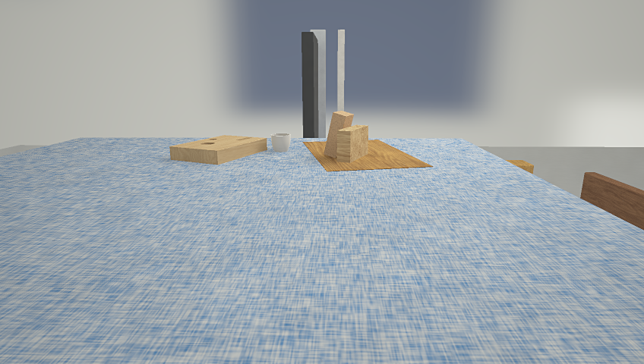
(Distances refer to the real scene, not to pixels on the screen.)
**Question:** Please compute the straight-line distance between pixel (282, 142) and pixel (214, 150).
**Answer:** 19.1 cm

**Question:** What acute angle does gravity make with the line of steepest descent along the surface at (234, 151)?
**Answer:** 1°

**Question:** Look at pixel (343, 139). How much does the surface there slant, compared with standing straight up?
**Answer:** 0°

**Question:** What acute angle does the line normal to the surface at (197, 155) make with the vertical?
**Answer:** 90°

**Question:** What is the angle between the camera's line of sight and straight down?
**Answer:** 75°

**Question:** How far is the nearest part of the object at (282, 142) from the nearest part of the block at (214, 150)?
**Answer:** 1.7 cm

